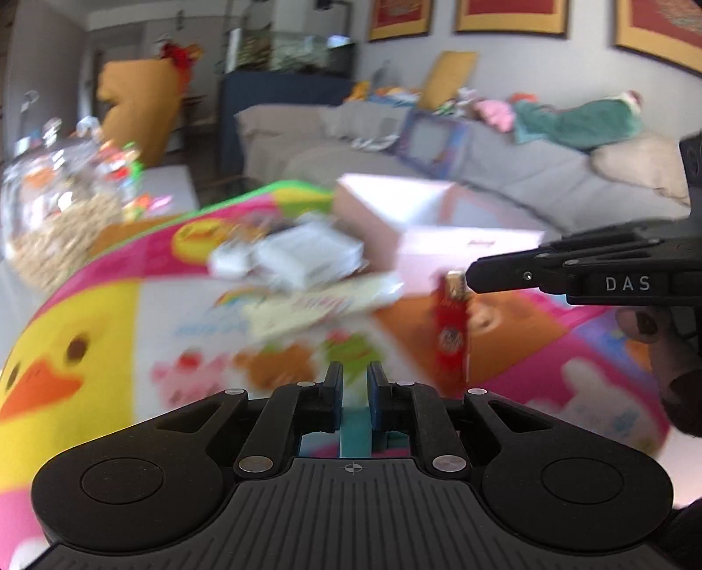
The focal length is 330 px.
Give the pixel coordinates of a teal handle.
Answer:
(354, 432)

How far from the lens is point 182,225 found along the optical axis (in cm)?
38.2

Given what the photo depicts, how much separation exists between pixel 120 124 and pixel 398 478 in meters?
2.063

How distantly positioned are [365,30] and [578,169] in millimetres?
2033

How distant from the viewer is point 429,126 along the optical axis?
4.355 ft

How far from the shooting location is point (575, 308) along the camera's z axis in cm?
34.1

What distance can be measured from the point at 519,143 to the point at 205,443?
4.095ft

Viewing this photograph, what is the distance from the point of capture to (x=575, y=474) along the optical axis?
4.8 cm

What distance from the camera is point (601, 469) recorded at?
0.046m

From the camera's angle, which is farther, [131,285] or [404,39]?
[404,39]

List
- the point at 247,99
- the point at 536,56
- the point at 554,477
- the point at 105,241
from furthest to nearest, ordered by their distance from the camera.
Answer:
1. the point at 247,99
2. the point at 536,56
3. the point at 105,241
4. the point at 554,477

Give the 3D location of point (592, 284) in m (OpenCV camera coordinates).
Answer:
(0.091, -0.002, 0.100)

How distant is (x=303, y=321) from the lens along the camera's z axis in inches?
9.75

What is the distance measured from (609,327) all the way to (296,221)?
1.341ft

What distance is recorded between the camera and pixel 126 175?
61.5 centimetres

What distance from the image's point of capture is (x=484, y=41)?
1.181 metres

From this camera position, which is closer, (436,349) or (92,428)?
(92,428)

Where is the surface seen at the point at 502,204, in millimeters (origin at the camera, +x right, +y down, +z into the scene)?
(494, -278, 975)
